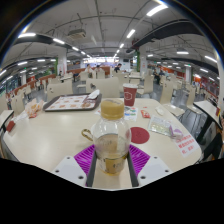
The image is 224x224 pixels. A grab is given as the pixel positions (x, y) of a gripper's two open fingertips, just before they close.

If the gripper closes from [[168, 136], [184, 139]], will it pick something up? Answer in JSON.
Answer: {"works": true}

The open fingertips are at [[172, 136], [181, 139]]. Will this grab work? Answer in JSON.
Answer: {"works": false, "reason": "too_narrow"}

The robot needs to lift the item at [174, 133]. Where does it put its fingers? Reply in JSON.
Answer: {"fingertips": [[167, 128], [183, 137]]}

